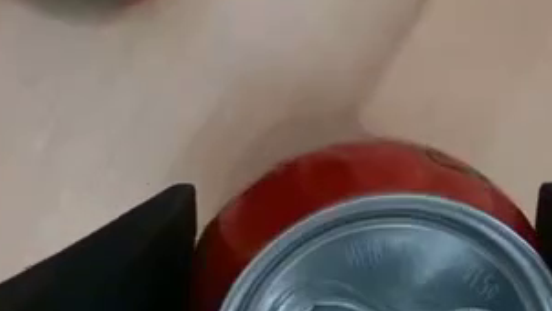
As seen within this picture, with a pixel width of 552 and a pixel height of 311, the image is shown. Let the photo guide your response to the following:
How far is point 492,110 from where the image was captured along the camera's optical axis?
0.20 meters

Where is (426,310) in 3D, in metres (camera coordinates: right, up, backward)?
(0.022, -0.022, -0.085)

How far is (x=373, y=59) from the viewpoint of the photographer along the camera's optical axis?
0.20m

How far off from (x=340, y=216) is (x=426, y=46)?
0.437ft

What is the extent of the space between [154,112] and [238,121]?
2.8cm

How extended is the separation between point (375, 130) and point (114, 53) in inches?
3.62

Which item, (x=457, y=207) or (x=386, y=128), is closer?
(x=457, y=207)

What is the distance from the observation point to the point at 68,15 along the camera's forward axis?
194 millimetres

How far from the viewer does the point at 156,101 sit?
20.2 cm

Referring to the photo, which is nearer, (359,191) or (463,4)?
(359,191)

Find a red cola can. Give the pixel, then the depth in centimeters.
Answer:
(370, 302), 8.4 centimeters

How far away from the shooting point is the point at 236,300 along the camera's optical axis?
0.08 meters

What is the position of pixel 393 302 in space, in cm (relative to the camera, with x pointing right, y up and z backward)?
(1.7, -2.1, -8.5)

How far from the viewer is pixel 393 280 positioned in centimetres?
8.4

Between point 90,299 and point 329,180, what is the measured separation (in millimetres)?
36

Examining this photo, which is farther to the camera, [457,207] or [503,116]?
[503,116]

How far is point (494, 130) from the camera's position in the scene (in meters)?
0.20

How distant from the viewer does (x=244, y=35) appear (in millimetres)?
200
